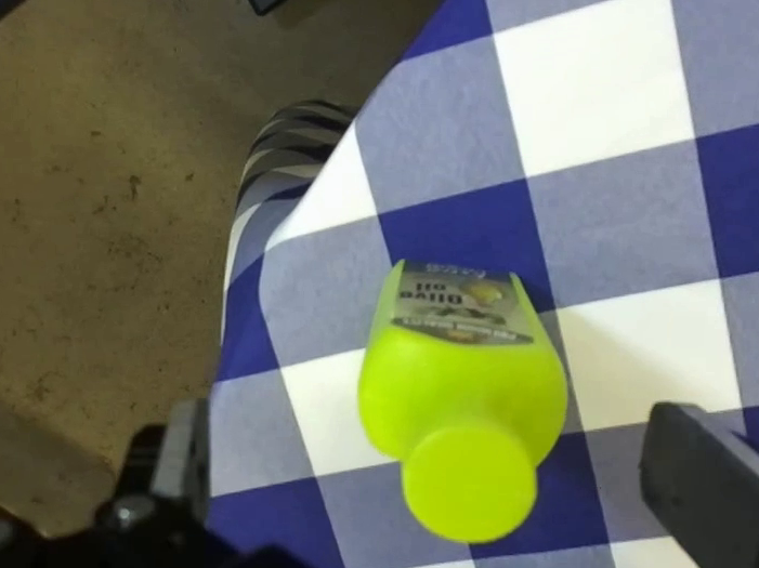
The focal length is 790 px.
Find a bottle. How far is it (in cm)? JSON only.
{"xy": [463, 382], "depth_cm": 14.0}
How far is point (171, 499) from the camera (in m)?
0.119
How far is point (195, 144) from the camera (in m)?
1.029
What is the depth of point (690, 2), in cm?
20.1
